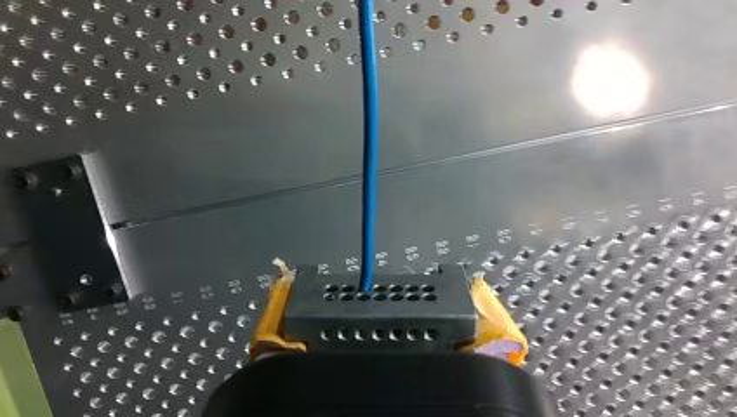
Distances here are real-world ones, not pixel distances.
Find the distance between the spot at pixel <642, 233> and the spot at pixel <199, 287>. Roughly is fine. 288 mm
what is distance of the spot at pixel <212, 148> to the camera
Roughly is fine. 327 mm
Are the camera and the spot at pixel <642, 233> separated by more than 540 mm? no
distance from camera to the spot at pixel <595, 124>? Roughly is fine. 317 mm
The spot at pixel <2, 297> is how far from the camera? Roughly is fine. 355 mm
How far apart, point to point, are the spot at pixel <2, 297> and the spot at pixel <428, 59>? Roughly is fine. 323 mm
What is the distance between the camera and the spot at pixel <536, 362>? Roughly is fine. 353 mm
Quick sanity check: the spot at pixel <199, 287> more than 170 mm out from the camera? yes
